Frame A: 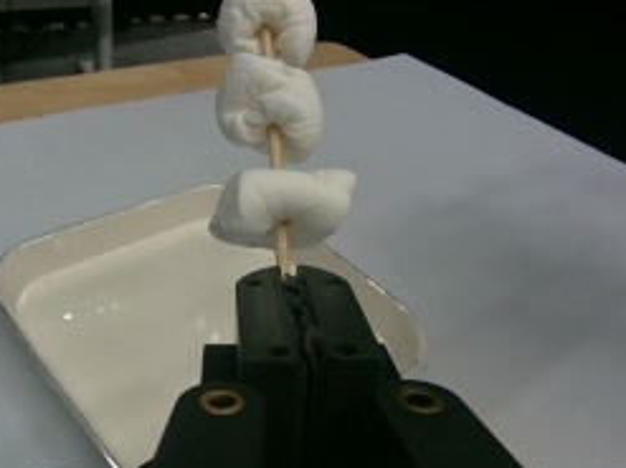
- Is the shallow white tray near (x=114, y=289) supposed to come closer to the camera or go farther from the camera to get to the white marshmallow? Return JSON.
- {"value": "closer"}
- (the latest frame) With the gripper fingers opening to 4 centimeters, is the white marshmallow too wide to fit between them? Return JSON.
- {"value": false}
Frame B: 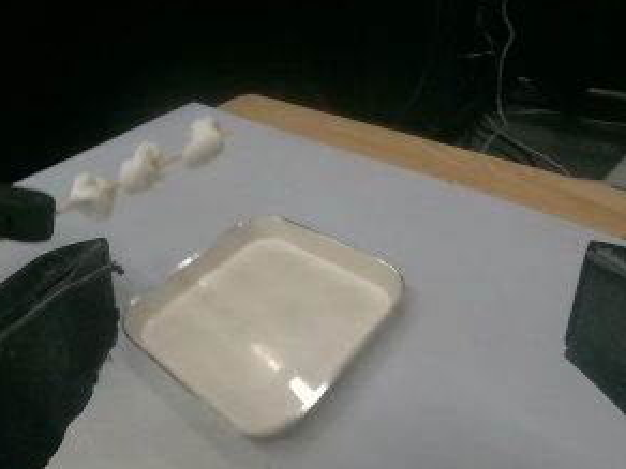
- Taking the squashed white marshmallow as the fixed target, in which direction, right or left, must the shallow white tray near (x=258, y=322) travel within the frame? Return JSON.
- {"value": "left"}
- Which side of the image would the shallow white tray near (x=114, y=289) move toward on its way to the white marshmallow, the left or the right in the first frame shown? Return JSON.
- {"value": "right"}
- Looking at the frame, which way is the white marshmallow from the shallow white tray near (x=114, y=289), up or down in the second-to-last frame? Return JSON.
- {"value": "up"}
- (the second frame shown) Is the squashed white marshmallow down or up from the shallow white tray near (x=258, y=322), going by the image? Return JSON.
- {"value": "up"}
